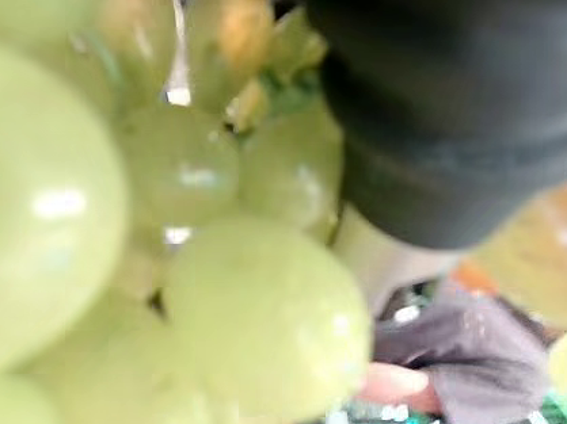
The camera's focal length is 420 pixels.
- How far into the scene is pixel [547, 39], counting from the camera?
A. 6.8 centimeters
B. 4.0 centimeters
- A
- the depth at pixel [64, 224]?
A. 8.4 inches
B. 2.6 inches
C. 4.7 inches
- B
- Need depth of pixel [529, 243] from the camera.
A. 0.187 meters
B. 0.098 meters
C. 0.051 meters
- B
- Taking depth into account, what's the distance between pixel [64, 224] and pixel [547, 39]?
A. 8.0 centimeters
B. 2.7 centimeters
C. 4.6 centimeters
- A
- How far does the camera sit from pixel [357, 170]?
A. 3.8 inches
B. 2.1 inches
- A
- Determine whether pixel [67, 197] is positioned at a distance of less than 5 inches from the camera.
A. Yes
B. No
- A
